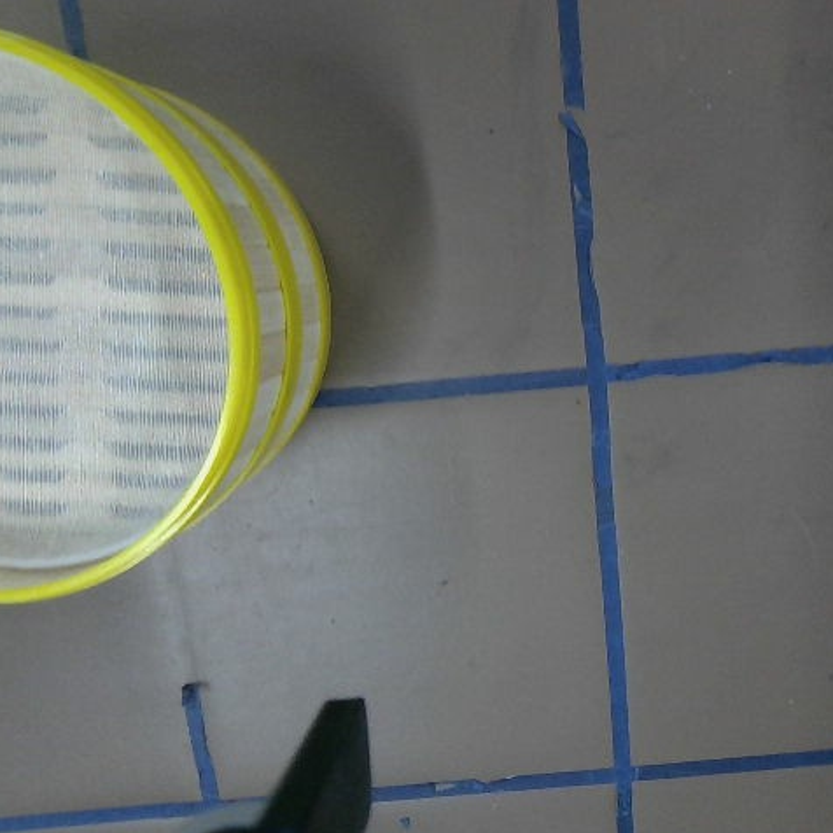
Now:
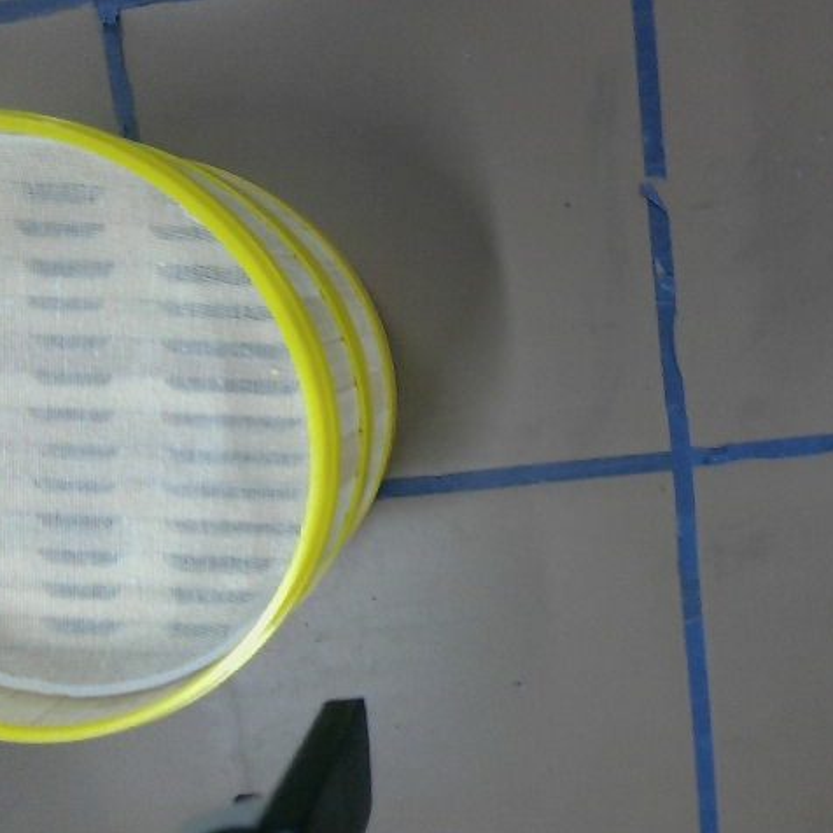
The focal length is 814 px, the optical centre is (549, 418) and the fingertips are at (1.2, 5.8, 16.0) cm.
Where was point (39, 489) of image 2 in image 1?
out of view
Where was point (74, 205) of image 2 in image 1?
[19, 116]
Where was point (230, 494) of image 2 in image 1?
[164, 387]
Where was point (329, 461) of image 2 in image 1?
[248, 354]
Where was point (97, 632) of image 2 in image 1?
[44, 513]
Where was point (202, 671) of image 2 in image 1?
[135, 543]
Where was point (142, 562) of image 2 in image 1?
[85, 449]
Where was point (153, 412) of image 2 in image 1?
[93, 310]
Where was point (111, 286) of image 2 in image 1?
[53, 192]
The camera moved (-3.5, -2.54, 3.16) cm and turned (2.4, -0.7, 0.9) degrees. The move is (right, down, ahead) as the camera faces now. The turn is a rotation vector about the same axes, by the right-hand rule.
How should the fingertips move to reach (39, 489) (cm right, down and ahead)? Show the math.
Same point in image 1: out of view, so can't triangulate
Depth ≈ 31.7 cm
Right of the camera = (x − centre x) × depth ÷ focal length = (39 − 549) × 31.7 ÷ 814 = -19.9 cm
Down from the camera = (y − centre y) × depth ÷ focal length = (489 − 418) × 31.7 ÷ 814 = 2.8 cm
From the fingertips = (right, down, depth) − fingertips = (-19.9, 2.8, 31.7) − (1.2, 5.8, 16.0) = (-21.1, -3.0, 15.7) cm
Between the fingers? no
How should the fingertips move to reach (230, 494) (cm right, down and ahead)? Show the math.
Same point in image 1: (164, 387)
Lens distortion: small
Without the rotation = (164, 387) rotated by (-2.4, 0.7, -0.9) degrees = (176, 427)
Shift in y = 427 − 494 = -67 px
Pixels from centre = 427 − 418 = 9 px
Depth = (focal length × move down − pixels from centre × move ahead) ÷ shift = (814 × (-2.54) − 9 × 3.16) ÷ (-67) = (-2067.56 − 28.44) ÷ (-67) = -2096 ÷ (-67) = 31.3 cm
Right of the camera = (x − centre x) × depth ÷ focal length = (230 − 549) × 31.3 ÷ 814 = -12.3 cm
Down from the camera = (y − centre y) × depth ÷ focal length = (494 − 418) × 31.3 ÷ 814 = 2.9 cm
From the fingertips = (right, down, depth) − fingertips = (-12.3, 2.9, 31.3) − (1.2, 5.8, 16.0) = (-13.5, -2.9, 15.3) cm
Between the fingers? no
